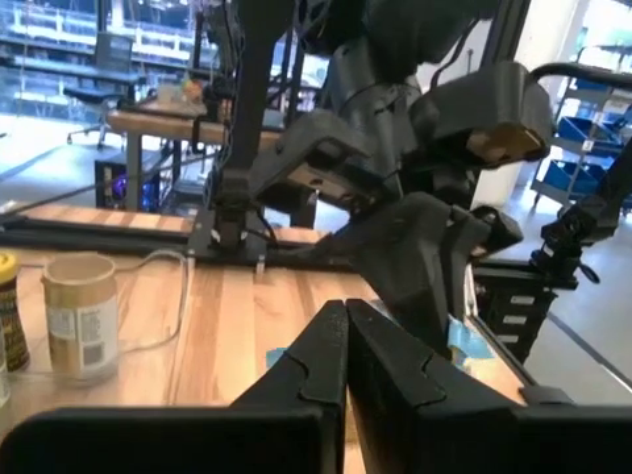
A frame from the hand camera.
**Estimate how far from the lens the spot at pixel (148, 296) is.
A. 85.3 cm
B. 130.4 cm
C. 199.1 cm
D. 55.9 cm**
D

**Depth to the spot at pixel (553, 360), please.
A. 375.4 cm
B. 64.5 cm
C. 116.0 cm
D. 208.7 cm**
D

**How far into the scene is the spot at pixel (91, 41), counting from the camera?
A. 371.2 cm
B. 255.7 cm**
A

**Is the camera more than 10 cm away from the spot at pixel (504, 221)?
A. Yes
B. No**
A

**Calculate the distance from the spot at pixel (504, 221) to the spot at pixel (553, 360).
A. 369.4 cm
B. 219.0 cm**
B

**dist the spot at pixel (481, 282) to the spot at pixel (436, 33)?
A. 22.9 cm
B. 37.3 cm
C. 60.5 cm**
C

